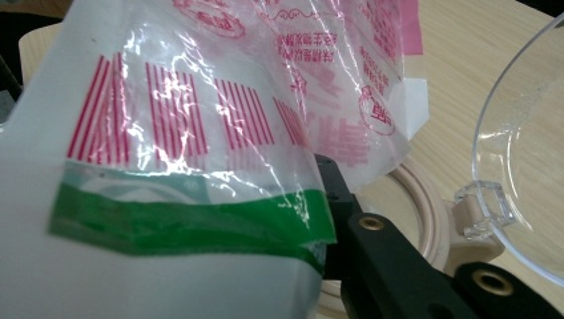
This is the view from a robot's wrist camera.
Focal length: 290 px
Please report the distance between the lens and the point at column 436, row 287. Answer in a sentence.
The camera sees the point at column 436, row 287 at a depth of 51 millimeters.

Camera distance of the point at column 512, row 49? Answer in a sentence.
The point at column 512, row 49 has a depth from the camera of 331 millimeters.

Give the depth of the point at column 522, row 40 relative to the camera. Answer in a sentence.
Measured from the camera, the point at column 522, row 40 is 340 millimeters away.

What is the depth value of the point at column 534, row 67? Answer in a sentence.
The point at column 534, row 67 sits 97 millimeters from the camera.

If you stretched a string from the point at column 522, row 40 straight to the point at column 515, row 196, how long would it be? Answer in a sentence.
The direct distance between the point at column 522, row 40 and the point at column 515, row 196 works out to 229 millimeters.

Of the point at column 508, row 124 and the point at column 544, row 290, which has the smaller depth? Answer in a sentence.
Between the point at column 508, row 124 and the point at column 544, row 290, the one closer to the camera is the point at column 508, row 124.

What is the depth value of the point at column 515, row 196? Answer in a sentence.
Along the camera's viewing axis, the point at column 515, row 196 is 224 millimeters out.

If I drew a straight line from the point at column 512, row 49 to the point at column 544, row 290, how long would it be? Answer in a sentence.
The distance separating the point at column 512, row 49 and the point at column 544, row 290 is roughly 273 millimeters.

